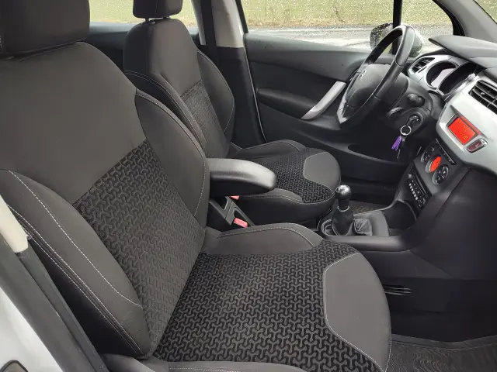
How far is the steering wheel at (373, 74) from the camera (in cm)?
115.3
